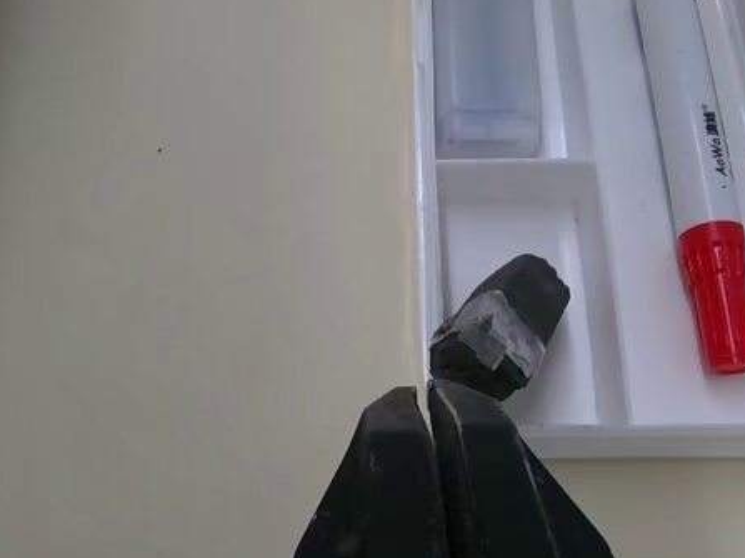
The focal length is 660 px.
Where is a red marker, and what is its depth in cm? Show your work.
Position in the image: (709, 225)
Edges: (666, 159), (726, 147)
Size in the image = √((726 − 666)² + (159 − 147)²) = 61 px
Real size ≈ 1.4 cm
Depth = focal length × real size ÷ size in the image = 660 × 1.4 ÷ 61 = 15.1 cm
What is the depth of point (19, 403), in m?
0.150
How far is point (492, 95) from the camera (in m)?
0.156
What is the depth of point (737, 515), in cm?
13.8
